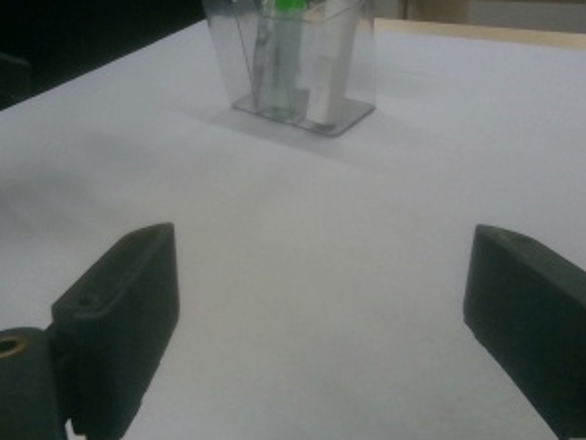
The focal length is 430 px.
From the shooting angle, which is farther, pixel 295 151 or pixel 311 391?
pixel 295 151

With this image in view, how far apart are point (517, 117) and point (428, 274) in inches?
6.69

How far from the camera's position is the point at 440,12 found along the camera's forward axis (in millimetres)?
1881

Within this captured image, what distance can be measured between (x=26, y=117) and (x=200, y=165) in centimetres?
26.1

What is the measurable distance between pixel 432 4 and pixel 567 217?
73.53 inches

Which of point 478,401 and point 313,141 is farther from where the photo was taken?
point 313,141

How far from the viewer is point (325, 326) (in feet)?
0.67

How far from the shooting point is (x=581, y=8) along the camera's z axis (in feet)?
4.86

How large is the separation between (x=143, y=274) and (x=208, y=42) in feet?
1.78

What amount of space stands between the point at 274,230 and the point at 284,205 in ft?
0.08

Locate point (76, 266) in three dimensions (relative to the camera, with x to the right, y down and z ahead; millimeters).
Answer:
(-134, 29, 262)

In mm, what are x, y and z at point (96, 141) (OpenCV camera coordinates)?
(-181, -72, 390)

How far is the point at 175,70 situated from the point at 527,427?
47.8 centimetres

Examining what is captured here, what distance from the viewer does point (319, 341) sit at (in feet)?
0.65

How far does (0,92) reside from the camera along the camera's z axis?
0.28 metres

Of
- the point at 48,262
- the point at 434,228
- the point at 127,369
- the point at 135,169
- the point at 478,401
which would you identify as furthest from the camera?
the point at 135,169

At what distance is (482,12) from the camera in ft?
5.96

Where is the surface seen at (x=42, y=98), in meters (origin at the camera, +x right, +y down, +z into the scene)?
(-0.294, -0.143, 0.495)

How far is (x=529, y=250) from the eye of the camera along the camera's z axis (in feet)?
0.27

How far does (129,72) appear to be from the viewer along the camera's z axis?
0.52 metres

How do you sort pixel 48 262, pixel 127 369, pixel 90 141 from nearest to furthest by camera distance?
pixel 127 369 → pixel 48 262 → pixel 90 141

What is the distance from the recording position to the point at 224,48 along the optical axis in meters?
0.35
